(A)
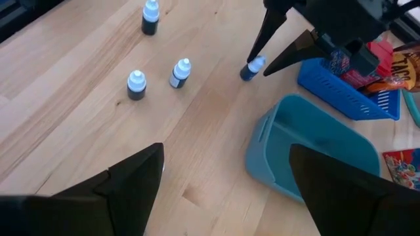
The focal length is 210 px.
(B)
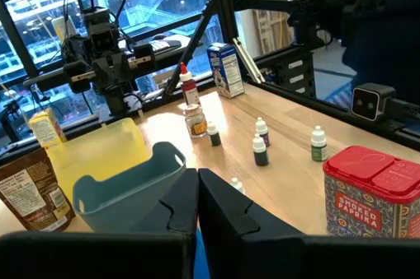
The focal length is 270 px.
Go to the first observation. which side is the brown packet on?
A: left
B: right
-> B
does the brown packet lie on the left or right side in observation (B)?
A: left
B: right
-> A
